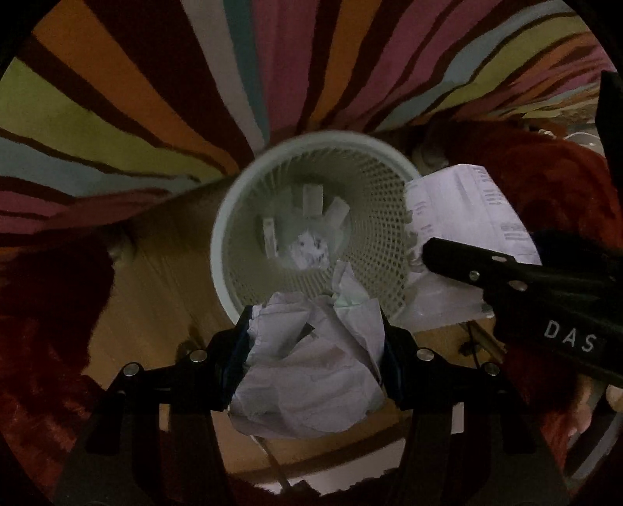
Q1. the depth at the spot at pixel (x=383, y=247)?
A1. 349 millimetres

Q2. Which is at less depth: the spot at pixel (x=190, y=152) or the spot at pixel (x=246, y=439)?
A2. the spot at pixel (x=190, y=152)

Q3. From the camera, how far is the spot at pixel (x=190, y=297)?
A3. 428 millimetres

